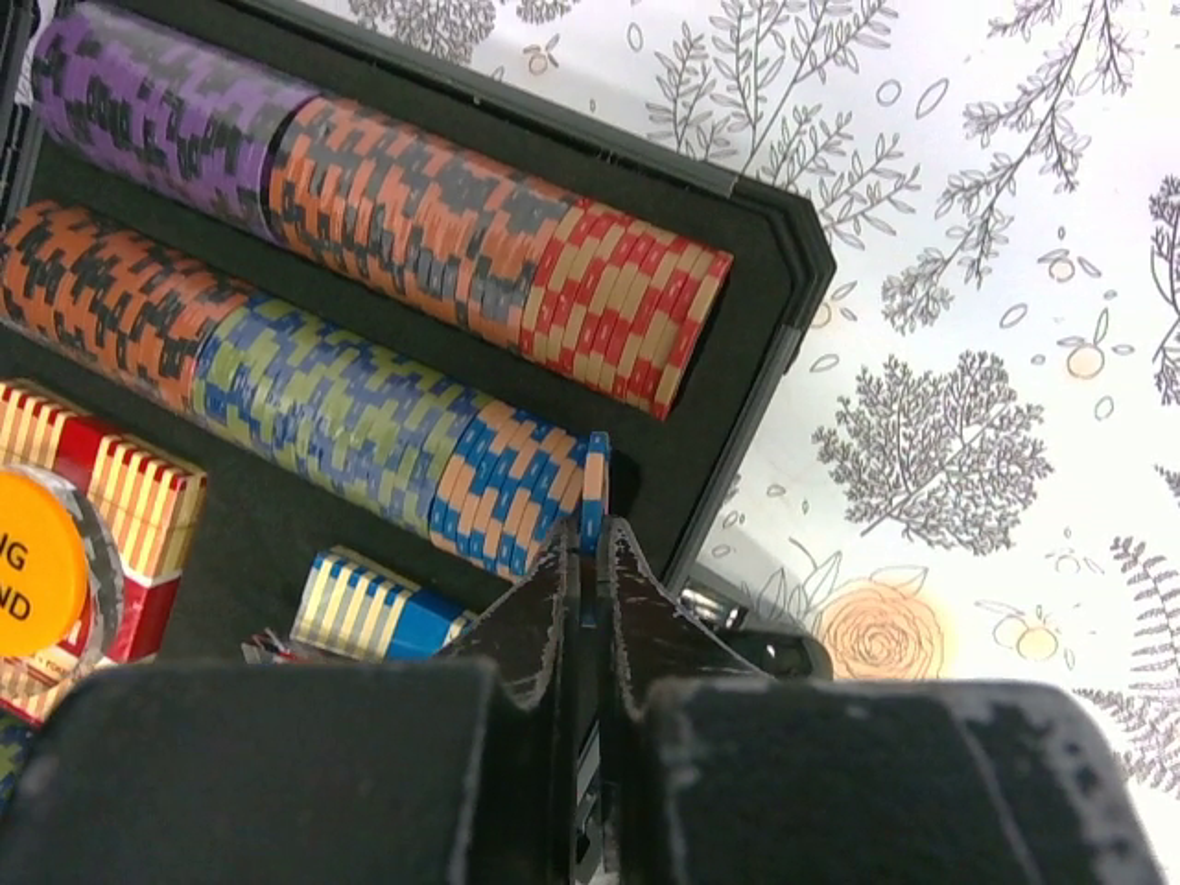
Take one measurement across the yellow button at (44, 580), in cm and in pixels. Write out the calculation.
Actual span ≈ 4.2 cm
Opposite edges: (44, 489), (44, 648)
Span in the image = 648 − 489 = 159 px
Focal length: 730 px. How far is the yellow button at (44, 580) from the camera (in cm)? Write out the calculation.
Distance = focal length × actual span / span in the image = 730 × 4.2 / 159 = 19.3 cm
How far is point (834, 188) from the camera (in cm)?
20.2
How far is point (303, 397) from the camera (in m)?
0.165
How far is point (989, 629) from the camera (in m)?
0.208
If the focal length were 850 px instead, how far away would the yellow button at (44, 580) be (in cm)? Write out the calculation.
Distance = focal length × actual span / span in the image = 850 × 4.2 / 159 = 22.5 cm
